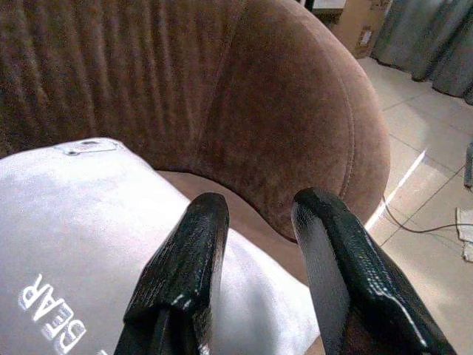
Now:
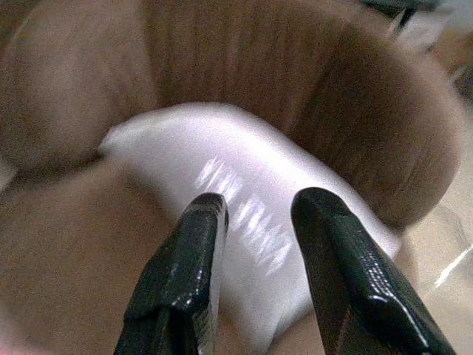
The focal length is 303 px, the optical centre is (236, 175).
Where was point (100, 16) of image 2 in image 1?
out of view
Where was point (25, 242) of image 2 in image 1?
out of view
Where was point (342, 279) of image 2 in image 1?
on the gripper
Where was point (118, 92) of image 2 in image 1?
out of view
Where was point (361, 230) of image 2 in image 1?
on the gripper
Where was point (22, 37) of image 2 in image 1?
out of view
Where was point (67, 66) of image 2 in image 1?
out of view
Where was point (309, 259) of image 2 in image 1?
on the gripper
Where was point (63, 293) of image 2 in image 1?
out of view
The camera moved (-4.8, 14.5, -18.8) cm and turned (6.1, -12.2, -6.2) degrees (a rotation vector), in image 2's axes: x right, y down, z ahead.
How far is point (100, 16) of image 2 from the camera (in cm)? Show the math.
Same point in image 1: out of view, so can't triangulate
Depth ≈ 64.8 cm
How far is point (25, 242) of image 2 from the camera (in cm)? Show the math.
Same point in image 1: out of view, so can't triangulate
Depth ≈ 46.6 cm
